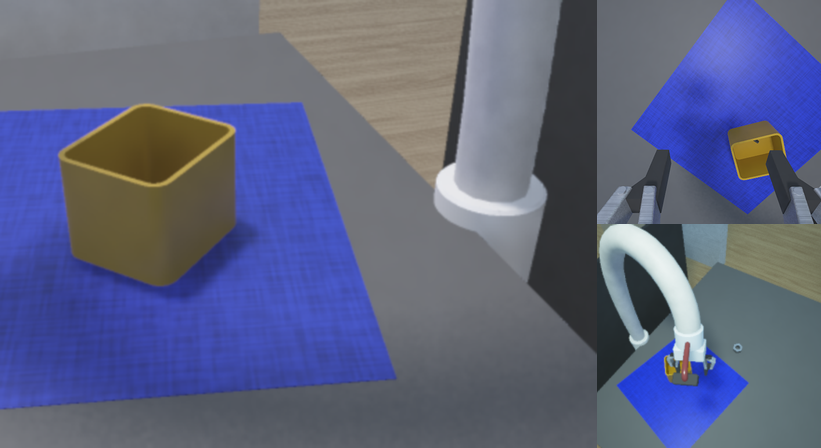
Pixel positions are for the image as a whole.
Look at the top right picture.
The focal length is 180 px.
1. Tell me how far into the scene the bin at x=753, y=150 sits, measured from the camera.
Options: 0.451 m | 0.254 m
0.451 m
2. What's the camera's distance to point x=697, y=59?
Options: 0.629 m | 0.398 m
0.398 m
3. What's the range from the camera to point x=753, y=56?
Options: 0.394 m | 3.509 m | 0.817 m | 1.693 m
0.394 m
